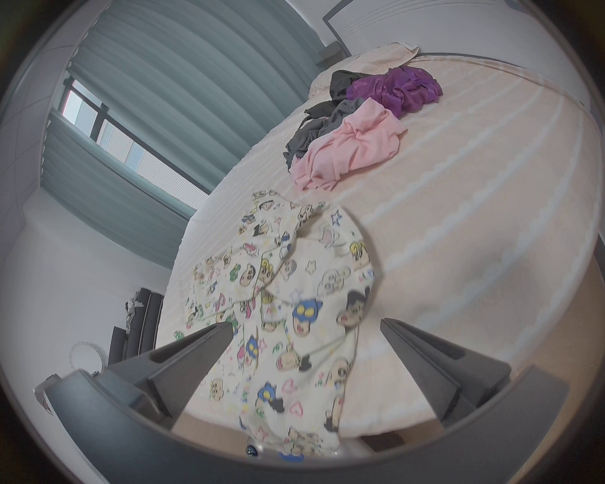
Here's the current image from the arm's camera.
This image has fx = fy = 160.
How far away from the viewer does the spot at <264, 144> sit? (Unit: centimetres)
88.9 cm
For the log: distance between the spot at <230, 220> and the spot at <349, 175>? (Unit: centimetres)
46.3 cm
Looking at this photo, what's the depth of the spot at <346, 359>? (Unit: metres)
0.155 m
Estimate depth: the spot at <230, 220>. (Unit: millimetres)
584 mm
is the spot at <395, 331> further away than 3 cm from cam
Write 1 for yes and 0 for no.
1
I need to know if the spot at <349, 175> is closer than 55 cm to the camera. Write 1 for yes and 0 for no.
1
